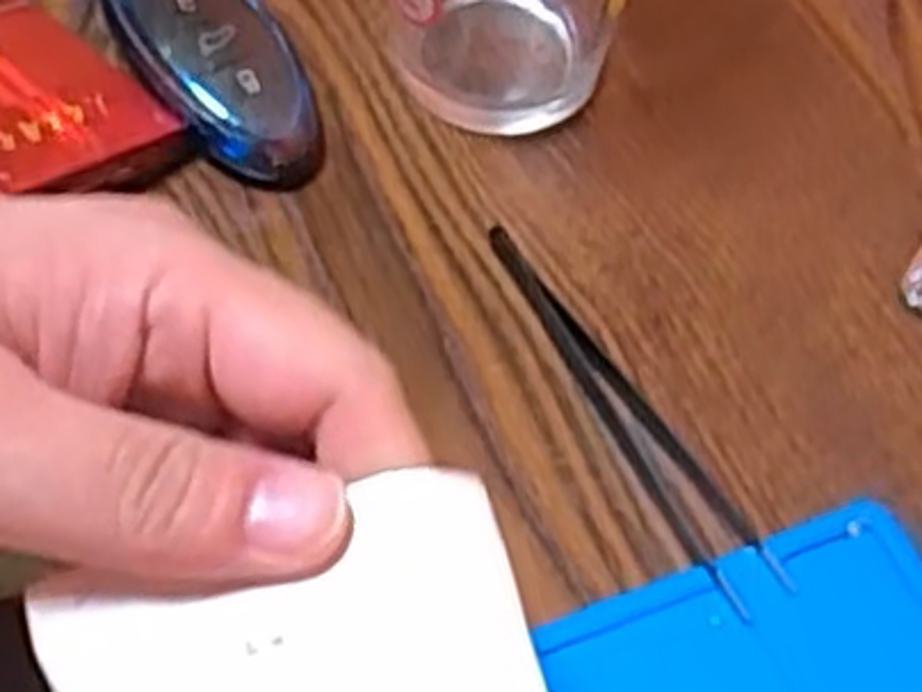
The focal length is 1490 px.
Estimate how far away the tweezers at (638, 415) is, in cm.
35.4
